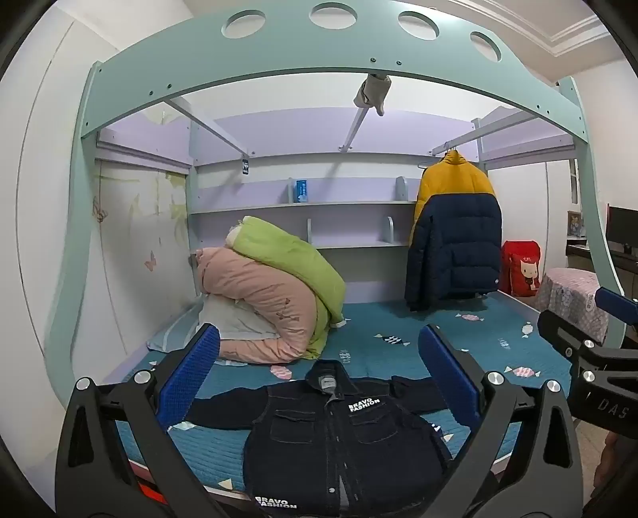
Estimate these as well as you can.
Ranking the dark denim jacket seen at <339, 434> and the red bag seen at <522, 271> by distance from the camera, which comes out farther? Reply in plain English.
Between the dark denim jacket seen at <339, 434> and the red bag seen at <522, 271>, the one lying at greater depth is the red bag.
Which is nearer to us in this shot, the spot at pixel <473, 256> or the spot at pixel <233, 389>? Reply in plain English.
Comparing the spot at pixel <473, 256> and the spot at pixel <233, 389>, the smaller distance from the camera belongs to the spot at pixel <233, 389>.
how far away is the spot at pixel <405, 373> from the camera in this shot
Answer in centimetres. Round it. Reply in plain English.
The camera depth at the spot at pixel <405, 373> is 78 cm.
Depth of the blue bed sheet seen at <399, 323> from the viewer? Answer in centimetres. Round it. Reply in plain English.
Looking through the camera, the blue bed sheet seen at <399, 323> is about 118 cm away.
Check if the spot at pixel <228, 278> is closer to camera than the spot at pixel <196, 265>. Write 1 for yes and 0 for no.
1
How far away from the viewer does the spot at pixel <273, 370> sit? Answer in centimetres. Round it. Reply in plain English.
By my estimate, the spot at pixel <273, 370> is 85 cm from the camera.
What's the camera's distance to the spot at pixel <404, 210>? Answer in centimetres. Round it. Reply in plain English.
By my estimate, the spot at pixel <404, 210> is 131 cm from the camera.
